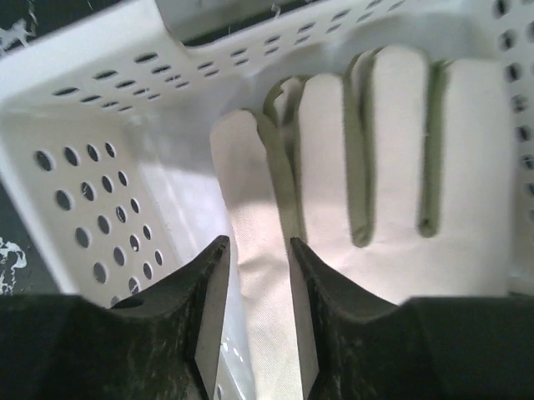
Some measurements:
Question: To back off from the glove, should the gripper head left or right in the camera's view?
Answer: left

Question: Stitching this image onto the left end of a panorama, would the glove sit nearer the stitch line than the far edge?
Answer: yes

